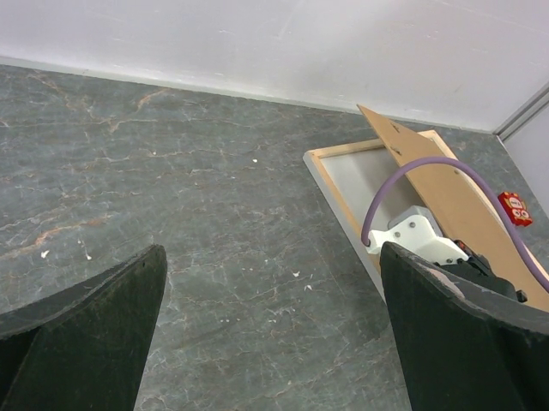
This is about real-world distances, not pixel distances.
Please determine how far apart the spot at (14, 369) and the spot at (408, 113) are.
33.9 inches

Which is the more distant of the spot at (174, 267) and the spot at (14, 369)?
the spot at (174, 267)

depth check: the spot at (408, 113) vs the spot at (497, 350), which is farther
the spot at (408, 113)

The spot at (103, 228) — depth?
18.5 inches

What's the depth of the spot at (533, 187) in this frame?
32.6 inches

